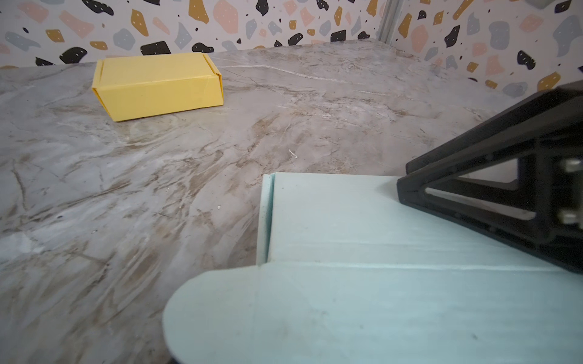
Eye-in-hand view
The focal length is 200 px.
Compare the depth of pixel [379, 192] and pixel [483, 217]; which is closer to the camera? pixel [483, 217]
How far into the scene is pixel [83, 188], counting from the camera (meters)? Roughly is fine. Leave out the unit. 0.20
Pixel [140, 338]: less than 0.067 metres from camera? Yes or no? No.
